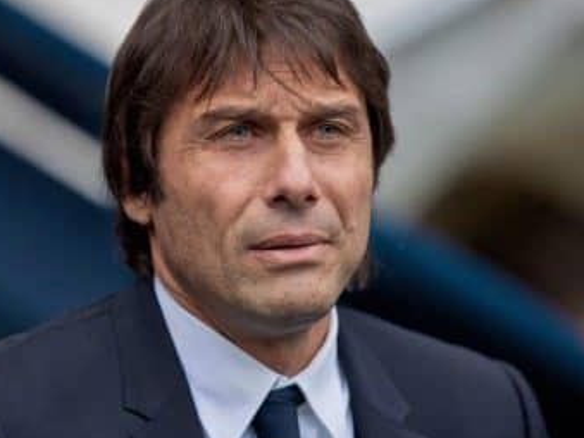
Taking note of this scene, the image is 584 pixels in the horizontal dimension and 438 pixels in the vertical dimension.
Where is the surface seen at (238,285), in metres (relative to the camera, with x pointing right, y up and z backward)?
(-0.07, -0.09, -5.11)

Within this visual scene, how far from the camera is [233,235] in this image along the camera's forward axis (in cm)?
508

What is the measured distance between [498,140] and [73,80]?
22.5 ft

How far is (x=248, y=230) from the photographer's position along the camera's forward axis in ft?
16.6

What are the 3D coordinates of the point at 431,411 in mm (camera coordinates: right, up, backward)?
(207, -285, -5591)

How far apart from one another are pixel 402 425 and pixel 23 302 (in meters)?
2.06

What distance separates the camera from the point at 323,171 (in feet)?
16.8

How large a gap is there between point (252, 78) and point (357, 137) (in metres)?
0.24

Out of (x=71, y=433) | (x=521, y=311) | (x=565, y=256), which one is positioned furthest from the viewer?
(x=565, y=256)

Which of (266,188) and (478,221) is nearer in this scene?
(266,188)

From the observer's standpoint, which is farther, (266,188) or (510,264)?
(510,264)

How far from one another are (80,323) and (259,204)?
1.39 feet

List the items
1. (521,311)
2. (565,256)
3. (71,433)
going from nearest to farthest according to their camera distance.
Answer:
(71,433)
(521,311)
(565,256)

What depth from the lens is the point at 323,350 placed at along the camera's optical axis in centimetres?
538

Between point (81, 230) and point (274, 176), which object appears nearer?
point (274, 176)

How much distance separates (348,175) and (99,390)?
452mm

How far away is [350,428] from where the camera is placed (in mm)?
5413

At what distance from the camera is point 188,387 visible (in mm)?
5212

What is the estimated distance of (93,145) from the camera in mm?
6921

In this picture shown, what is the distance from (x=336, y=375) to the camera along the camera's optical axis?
544 cm

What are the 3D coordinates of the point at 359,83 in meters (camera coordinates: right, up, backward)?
(0.09, 0.19, -5.27)

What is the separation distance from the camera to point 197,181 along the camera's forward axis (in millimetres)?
5113

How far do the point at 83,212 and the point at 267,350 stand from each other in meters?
2.01
